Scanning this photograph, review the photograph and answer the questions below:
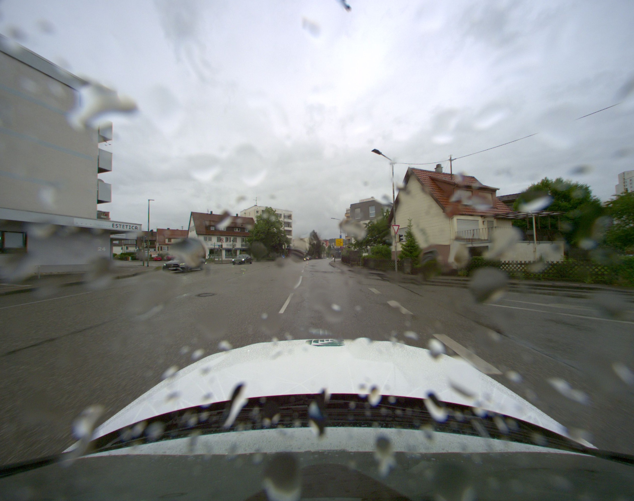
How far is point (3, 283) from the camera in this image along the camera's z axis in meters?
12.1

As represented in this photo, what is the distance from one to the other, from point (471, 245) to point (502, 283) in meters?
5.86

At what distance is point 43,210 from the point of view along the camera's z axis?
1673cm

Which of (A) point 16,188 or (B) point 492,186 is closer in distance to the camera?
(A) point 16,188

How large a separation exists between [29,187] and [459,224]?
30.6 meters

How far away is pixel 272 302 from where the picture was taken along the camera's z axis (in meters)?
7.22

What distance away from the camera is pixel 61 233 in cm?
1757

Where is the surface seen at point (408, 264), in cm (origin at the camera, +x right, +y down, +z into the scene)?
(616, 108, 1672)

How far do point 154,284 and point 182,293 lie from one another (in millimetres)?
3499

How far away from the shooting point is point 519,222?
24.4m

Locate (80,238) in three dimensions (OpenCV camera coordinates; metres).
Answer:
(-18.94, -0.79, 18.64)

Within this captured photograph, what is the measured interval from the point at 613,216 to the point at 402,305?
1912cm

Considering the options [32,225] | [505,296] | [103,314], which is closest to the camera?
[103,314]

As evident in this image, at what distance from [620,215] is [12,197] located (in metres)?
39.5

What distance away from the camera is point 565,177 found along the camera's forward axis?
23.4 meters

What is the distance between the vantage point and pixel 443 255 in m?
18.6

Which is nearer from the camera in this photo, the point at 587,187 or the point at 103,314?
the point at 103,314

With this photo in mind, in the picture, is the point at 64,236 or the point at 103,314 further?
the point at 64,236

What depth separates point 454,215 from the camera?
58.4 feet

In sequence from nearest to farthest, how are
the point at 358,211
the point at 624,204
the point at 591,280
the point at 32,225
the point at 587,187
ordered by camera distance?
the point at 591,280, the point at 624,204, the point at 32,225, the point at 587,187, the point at 358,211

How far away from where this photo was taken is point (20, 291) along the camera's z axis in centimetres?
982

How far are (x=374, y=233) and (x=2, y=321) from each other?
26227 mm

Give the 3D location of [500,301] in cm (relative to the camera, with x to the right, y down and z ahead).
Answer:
(523, 152, 694)
